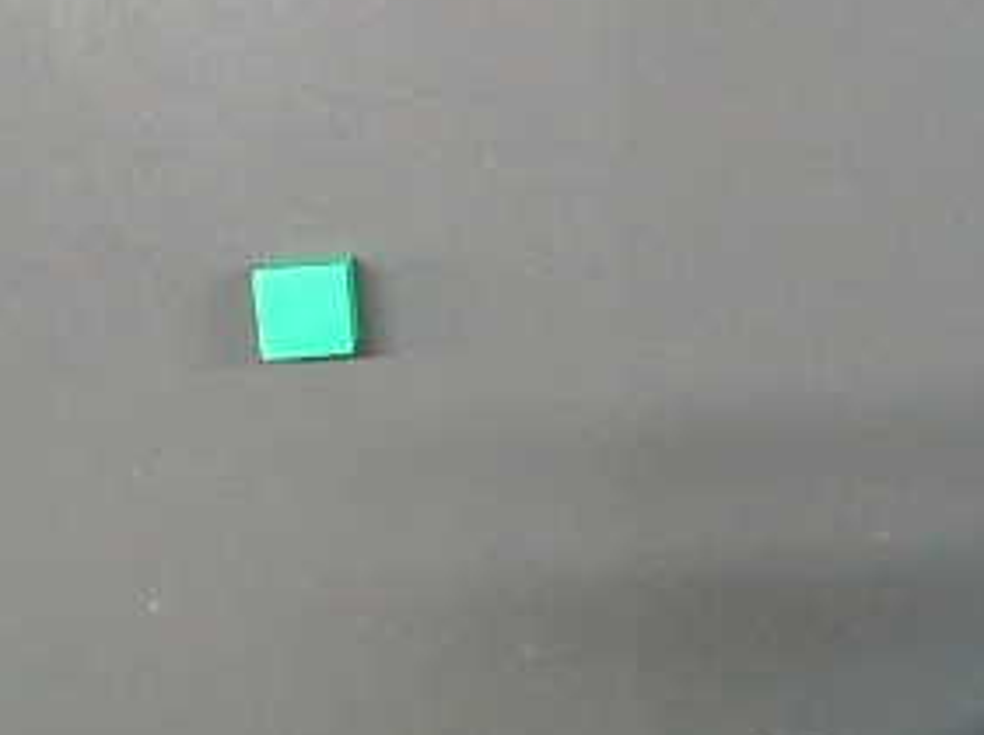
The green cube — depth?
Depth: 20.5 inches.
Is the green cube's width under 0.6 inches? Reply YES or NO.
NO
